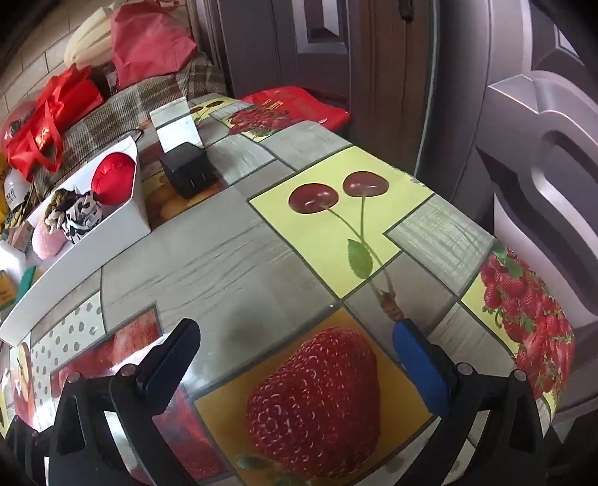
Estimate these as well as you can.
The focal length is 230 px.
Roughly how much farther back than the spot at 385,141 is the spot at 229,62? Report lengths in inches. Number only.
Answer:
7.5
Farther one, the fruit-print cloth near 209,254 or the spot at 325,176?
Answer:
spot at 325,176
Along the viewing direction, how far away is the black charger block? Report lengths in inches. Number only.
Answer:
7.7
